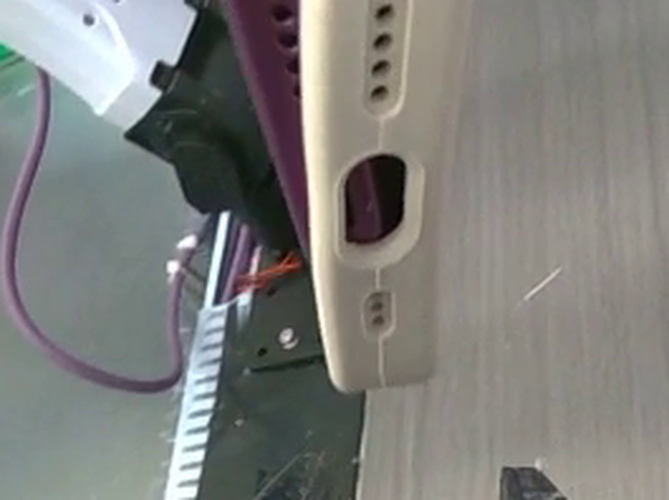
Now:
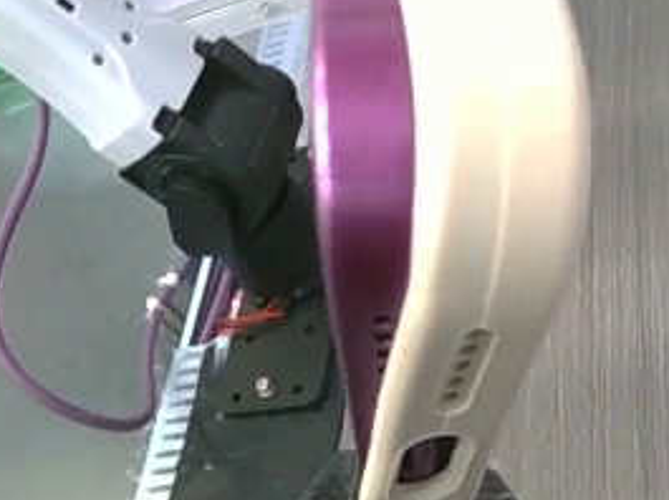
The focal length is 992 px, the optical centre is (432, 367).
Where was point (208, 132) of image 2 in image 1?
[206, 83]
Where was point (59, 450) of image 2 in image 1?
[95, 419]
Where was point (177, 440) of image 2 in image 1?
[208, 399]
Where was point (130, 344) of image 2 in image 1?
[154, 309]
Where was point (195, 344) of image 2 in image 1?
[218, 303]
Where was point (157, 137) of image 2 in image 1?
[156, 93]
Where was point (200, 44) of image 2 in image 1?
out of view
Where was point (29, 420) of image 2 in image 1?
[63, 393]
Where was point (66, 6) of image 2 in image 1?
out of view
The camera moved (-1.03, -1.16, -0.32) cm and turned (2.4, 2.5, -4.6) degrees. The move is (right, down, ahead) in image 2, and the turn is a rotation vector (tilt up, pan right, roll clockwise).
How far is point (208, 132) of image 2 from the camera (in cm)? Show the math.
Same point in image 1: (206, 83)
Lens distortion: small
With the camera's turn undone = (206, 83) rotated by (-2.4, -2.5, 4.6) degrees = (185, 106)
Disparity in y = 106 - 132 = -26 px
Pixels from centre = 106 - 367 = -261 px
Depth = (focal length * move down - pixels from centre * move ahead) / disparity = (992 * (-1.16) - (-261) * (-0.32)) / (-26) = (-1150.72 - 83.52) / (-26) = -1234.24 / (-26) = 47.5 cm
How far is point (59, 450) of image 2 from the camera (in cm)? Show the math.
Same point in image 1: (95, 419)
Lens distortion: small
With the camera's turn undone = (95, 419) rotated by (-2.4, -2.5, 4.6) degrees = (40, 432)
Disparity in x = 40 - 59 = -19 px
Pixels from centre = 40 - 432 = -392 px
Depth = (focal length * move right - pixels from centre * move ahead) / disparity = (992 * (-1.03) - (-392) * (-0.32)) / (-19) = (-1021.76 - 125.44) / (-19) = -1147.2 / (-19) = 60.4 cm
